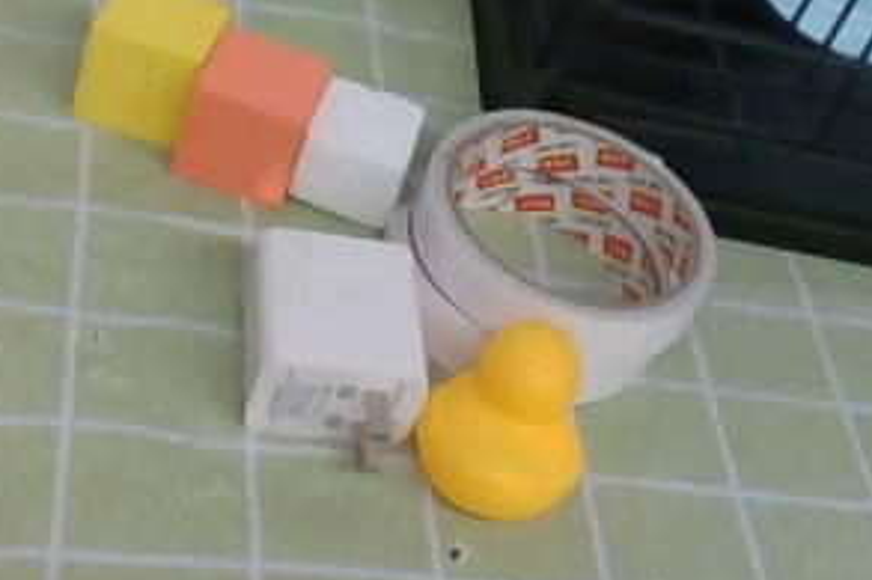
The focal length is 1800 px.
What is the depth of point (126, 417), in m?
0.47
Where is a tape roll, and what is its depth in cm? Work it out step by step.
Pixel: (549, 168)
Endpoints: (421, 185), (677, 338)
Apparent span = sqrt((677 - 421)^2 + (338 - 185)^2) = 298 px
Real span: about 8.8 cm
Distance from the camera = focal length * real span / apparent span = 1800 * 8.8 / 298 = 53.2 cm
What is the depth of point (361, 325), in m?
0.49
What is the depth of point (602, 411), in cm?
53.8
